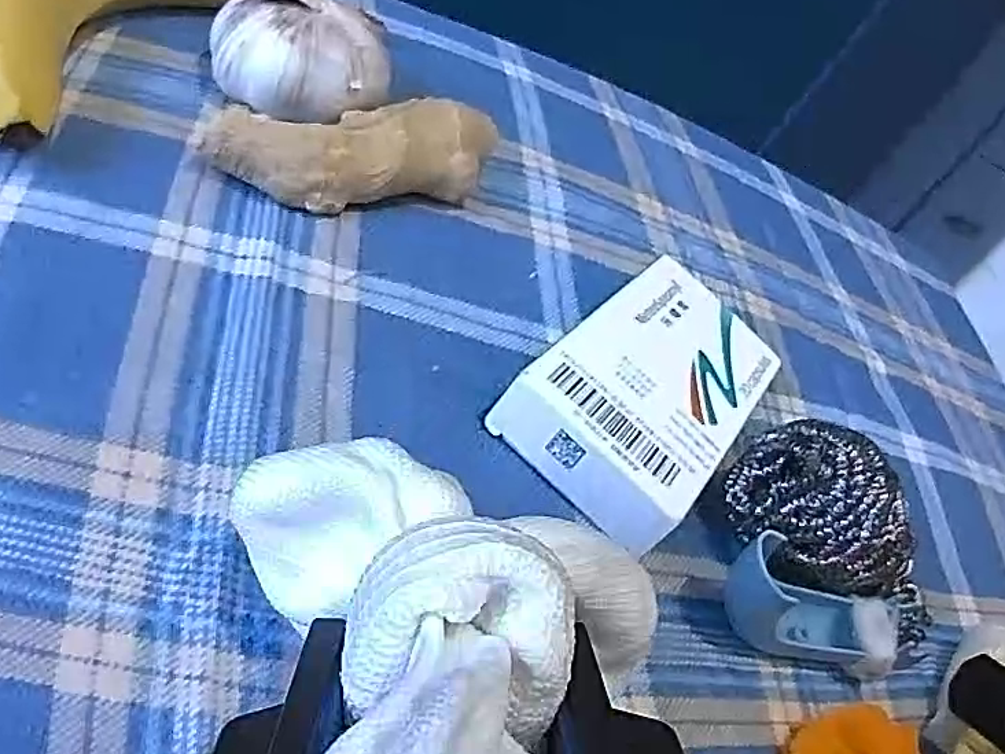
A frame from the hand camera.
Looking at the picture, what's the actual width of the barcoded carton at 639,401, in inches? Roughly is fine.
2 inches
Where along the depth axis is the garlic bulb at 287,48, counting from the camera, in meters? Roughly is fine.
0.22 meters
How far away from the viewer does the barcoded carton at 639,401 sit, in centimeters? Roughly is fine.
20 centimeters
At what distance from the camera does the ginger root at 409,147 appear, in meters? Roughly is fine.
0.22 meters
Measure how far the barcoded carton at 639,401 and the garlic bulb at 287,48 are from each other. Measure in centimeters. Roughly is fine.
14 centimeters
